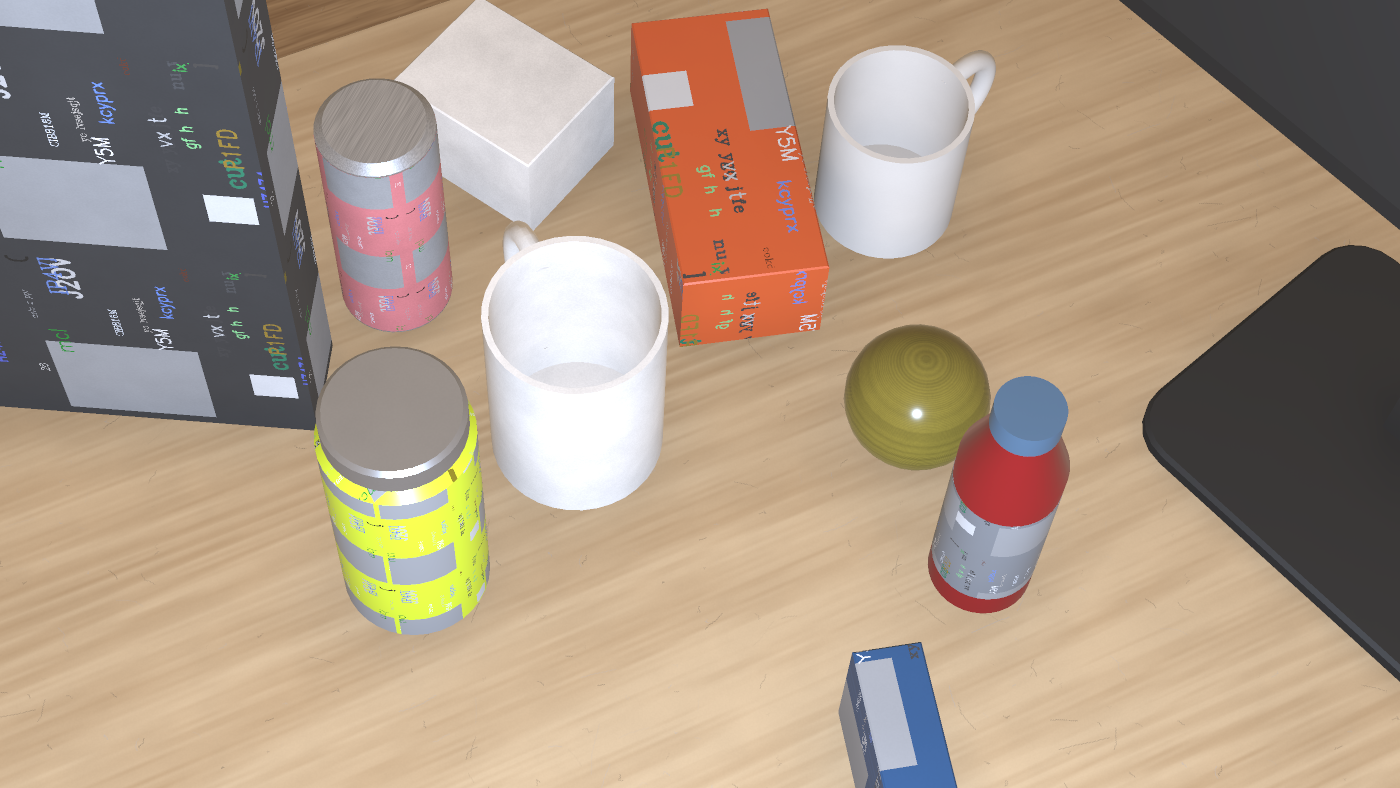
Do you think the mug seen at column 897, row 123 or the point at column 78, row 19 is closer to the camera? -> Between the mug seen at column 897, row 123 and the point at column 78, row 19, the lens is nearest to the point at column 78, row 19.
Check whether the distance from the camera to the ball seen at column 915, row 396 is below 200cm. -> yes
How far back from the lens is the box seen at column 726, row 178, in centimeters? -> The camera sees the box seen at column 726, row 178 at a depth of 107.2cm.
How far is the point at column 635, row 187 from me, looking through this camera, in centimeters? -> The distance from the camera to the point at column 635, row 187 comes out to 113.5cm.
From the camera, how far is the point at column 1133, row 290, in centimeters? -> In camera coordinates, the point at column 1133, row 290 has a depth of 111.5cm.
